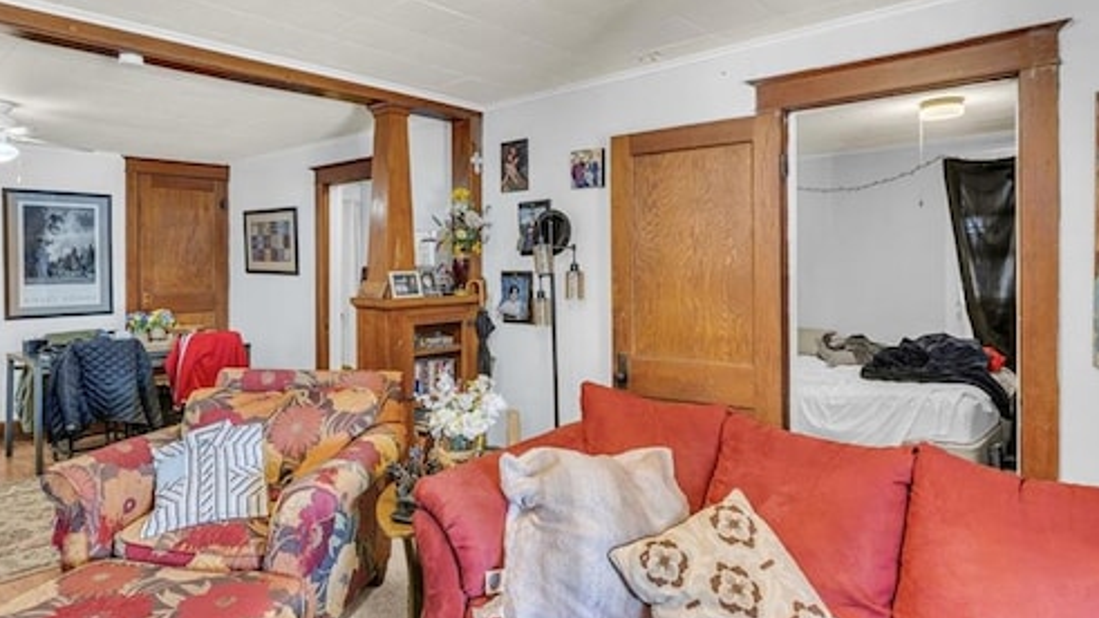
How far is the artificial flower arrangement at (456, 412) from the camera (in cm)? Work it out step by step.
Endpoints: (420, 405), (507, 405)
Actual size ~ 33.0 cm
Apparent size = 507 - 420 = 87 px
Focal length ~ 670 px
Depth = focal length * actual size / apparent size = 670 * 33.0 / 87 = 254.1 cm
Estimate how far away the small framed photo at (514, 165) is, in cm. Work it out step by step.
Endpoints: (514, 139), (514, 192)
Actual size ~ 33.8 cm
Apparent size = 192 - 139 = 53 px
Depth = focal length * actual size / apparent size = 670 * 33.8 / 53 = 427.3 cm
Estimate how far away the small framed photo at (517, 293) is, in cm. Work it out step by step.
Endpoints: (516, 270), (516, 324)
Actual size ~ 33.6 cm
Apparent size = 324 - 270 = 54 px
Depth = focal length * actual size / apparent size = 670 * 33.6 / 54 = 416.9 cm
